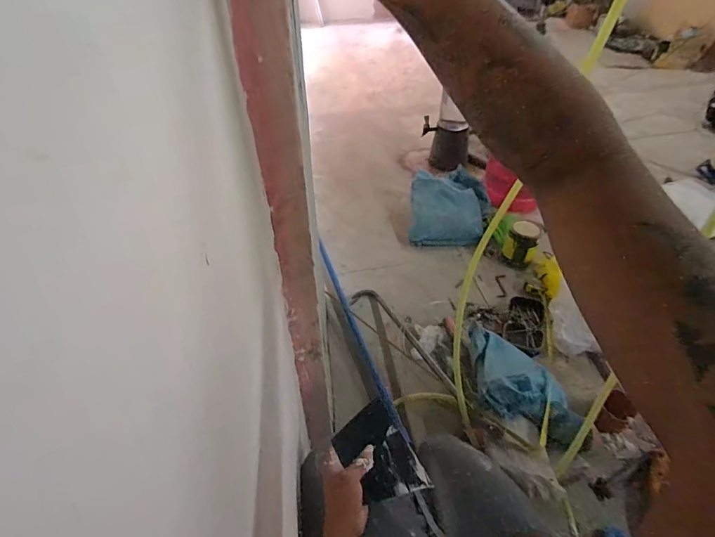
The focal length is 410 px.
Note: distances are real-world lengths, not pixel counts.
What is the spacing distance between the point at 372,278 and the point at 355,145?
83.1 centimetres

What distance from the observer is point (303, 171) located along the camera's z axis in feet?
1.421

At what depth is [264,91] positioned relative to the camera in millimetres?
369

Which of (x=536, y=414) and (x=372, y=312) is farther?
(x=372, y=312)

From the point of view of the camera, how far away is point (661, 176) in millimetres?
1588

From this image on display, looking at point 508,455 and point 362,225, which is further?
point 362,225

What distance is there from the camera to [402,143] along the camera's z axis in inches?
70.05

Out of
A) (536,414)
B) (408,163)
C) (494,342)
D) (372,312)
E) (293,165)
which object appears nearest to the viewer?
(293,165)

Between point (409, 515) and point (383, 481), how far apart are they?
7.9 centimetres

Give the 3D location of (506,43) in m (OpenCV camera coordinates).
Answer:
(0.101, -0.153, 0.276)

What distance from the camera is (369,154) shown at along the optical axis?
1787mm

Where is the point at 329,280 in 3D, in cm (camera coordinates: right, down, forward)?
(-8.5, 3.6, 125.1)

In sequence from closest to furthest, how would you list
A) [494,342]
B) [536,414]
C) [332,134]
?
[536,414] → [494,342] → [332,134]

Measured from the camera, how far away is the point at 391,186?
1.642 meters

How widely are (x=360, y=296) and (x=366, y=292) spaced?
2.2 cm

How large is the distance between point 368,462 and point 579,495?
0.460 m

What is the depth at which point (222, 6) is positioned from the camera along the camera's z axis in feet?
1.011

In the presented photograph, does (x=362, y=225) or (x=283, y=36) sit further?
(x=362, y=225)

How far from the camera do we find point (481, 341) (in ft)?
3.328

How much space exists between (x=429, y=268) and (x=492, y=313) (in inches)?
9.58

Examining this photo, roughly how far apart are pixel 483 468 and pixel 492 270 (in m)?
0.698

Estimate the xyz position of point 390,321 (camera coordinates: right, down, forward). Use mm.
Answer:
(93, 148, 1135)

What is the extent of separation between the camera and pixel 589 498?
733 millimetres
